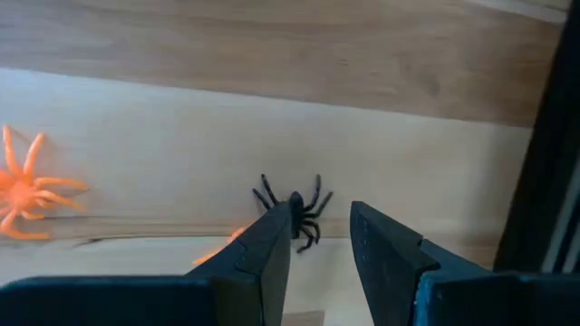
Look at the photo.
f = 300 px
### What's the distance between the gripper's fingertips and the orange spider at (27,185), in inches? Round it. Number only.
4

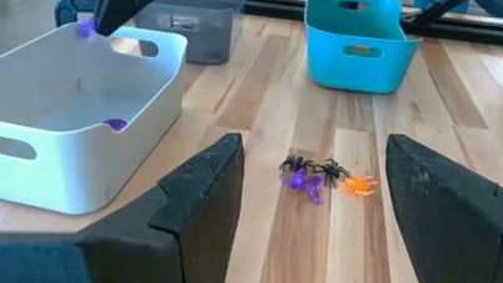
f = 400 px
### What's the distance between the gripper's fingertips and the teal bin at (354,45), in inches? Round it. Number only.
15

